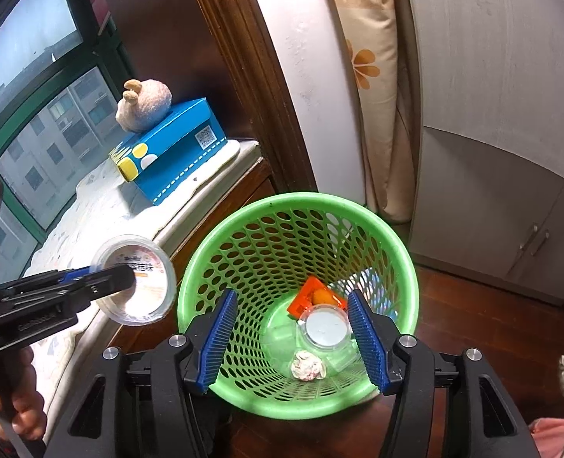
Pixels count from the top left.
* **orange wrapper pixel:** <316, 297>
* **crumpled white paper ball visible:** Yes
* **pixel <354, 42> distance to camera (millimetres):** 383
